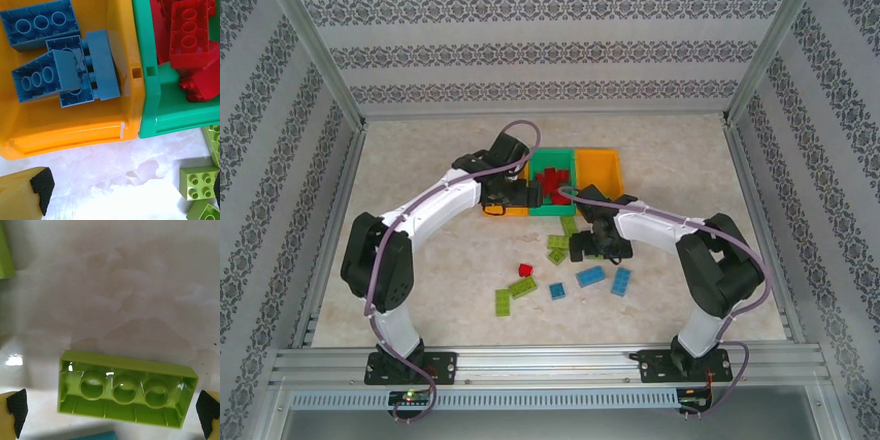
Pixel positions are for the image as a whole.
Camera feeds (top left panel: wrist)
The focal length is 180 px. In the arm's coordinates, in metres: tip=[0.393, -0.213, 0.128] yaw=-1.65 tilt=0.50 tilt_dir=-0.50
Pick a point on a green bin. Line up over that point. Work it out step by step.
Green bin: pixel (190, 121)
Where the gripper would land: (110, 141)
Offset right in the image ≈ 0.074 m
Offset up in the image ≈ 0.025 m
Image right, in the arm's axes = (cos(yaw), sin(yaw)) = (cos(-1.65), sin(-1.65)) = (-0.079, -0.997)
Image up, in the arm's axes = (-sin(yaw), cos(yaw)) = (0.997, -0.079)
Move = offset right × image right + offset up × image up = 0.074 × (-0.079, -0.997) + 0.025 × (0.997, -0.079) = (0.019, -0.076) m
New position = tip + move = (0.393, -0.213) + (0.019, -0.076) = (0.412, -0.289) m
Distance to move = √(0.019² + (-0.076)²) = 0.078 m
Lined up to begin with (within 0.02 m)? 0.078 ≥ 0.02, so no
